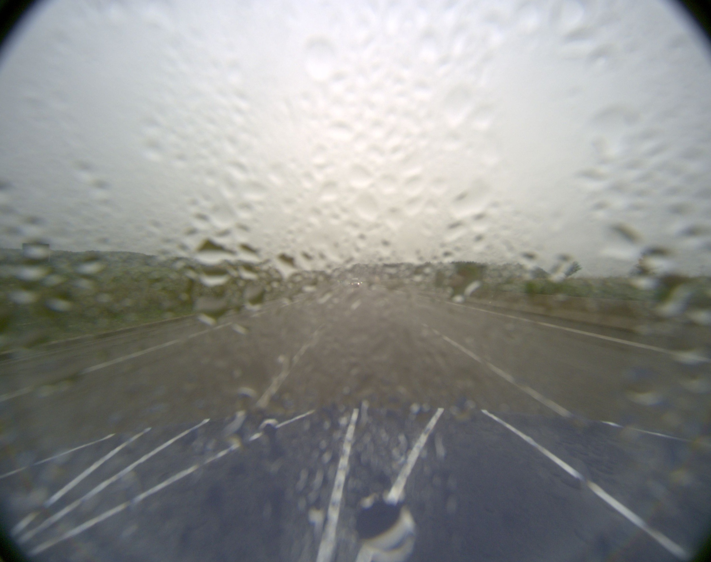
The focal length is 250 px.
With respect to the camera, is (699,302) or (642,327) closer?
(699,302)

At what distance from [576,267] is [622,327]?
40.3 meters

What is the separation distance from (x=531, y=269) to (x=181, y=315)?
180 feet

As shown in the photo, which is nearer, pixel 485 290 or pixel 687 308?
pixel 687 308

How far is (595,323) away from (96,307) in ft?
63.8

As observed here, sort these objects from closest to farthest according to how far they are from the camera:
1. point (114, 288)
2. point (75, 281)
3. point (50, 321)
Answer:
point (50, 321) → point (75, 281) → point (114, 288)

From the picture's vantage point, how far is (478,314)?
11.6 metres

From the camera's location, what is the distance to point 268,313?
45.7 feet

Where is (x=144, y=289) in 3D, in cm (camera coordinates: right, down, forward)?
(-1252, 34, 1473)

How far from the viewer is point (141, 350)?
263 inches

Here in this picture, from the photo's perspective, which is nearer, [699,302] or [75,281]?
[699,302]

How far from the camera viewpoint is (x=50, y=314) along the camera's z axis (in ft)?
31.4

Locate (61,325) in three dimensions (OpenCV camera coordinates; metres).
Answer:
(-11.38, 1.60, 9.62)

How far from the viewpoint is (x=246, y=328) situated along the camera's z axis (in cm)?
951

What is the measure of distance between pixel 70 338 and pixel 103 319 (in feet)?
12.4

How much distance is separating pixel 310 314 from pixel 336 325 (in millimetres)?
4025

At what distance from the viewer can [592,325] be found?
24.7ft

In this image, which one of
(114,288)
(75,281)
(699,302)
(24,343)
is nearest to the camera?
(699,302)

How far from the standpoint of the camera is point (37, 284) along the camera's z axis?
10946 millimetres

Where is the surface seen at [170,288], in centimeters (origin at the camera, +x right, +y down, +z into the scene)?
(-1263, 34, 1695)

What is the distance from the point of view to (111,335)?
28.2 feet

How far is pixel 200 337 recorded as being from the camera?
8121mm

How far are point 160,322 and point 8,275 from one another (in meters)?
6.15
